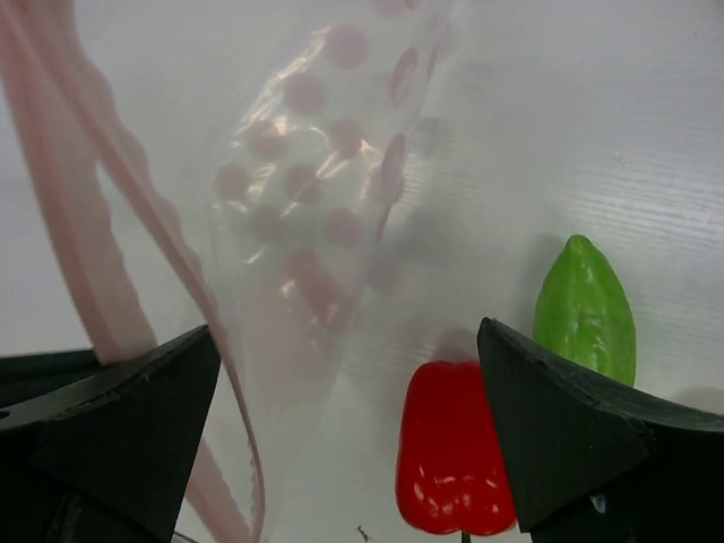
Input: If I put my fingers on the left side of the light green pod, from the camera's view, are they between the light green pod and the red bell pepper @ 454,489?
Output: Yes.
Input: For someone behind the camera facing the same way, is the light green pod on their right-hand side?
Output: Yes.
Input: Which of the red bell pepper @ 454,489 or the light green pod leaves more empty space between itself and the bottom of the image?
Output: The light green pod.
